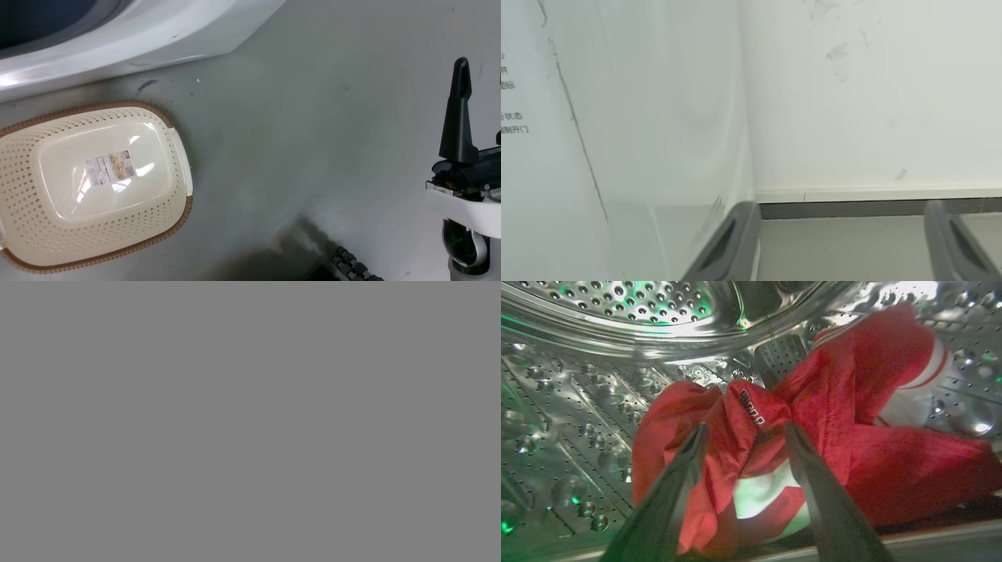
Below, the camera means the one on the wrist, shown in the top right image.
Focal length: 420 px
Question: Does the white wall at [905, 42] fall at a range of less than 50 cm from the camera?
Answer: No.

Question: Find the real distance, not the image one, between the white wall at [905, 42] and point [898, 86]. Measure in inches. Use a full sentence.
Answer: A string stretched from the white wall at [905, 42] to point [898, 86] would measure 3.2 in.

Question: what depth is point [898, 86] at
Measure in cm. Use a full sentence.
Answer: Point [898, 86] appears at a camera distance of 80.3 cm.

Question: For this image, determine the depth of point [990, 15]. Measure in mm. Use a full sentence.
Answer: Point [990, 15] appears at a camera distance of 729 mm.

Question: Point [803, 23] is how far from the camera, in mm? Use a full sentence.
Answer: In this image, the depth of point [803, 23] is roughly 791 mm.

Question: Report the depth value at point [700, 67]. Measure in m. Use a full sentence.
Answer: Point [700, 67] lies at roughly 0.457 m from the camera.

